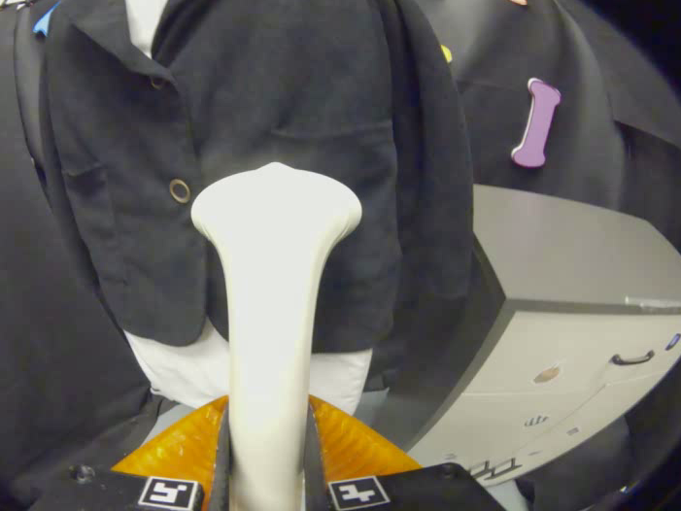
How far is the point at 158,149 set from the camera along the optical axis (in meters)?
0.23

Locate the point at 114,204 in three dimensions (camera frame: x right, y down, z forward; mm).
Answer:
(-225, -65, 254)

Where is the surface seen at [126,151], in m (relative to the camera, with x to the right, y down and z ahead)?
(-0.195, -0.121, 0.231)

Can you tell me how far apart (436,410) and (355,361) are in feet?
0.57

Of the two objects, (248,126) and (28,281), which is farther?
(28,281)

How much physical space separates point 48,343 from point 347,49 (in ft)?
3.89

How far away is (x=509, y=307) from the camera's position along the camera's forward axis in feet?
0.81

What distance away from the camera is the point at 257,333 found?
0.391 ft

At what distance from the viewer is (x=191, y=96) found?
209 mm

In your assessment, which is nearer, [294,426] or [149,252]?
[294,426]

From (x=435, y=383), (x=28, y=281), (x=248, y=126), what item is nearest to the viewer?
(x=248, y=126)

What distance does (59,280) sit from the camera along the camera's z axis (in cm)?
71.4

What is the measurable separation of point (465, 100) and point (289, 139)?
0.60 m

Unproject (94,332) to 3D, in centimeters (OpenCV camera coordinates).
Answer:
(-90.5, 32.8, 87.0)

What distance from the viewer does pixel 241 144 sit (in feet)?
0.75

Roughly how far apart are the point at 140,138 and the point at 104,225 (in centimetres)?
12.1

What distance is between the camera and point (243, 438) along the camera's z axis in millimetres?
96

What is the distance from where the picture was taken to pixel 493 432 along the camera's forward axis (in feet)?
1.32

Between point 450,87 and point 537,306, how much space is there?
0.23m

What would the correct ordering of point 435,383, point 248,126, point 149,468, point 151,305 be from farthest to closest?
point 435,383
point 151,305
point 248,126
point 149,468

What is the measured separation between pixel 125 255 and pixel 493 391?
47.5 centimetres

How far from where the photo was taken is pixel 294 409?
107mm

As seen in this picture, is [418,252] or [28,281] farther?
[28,281]
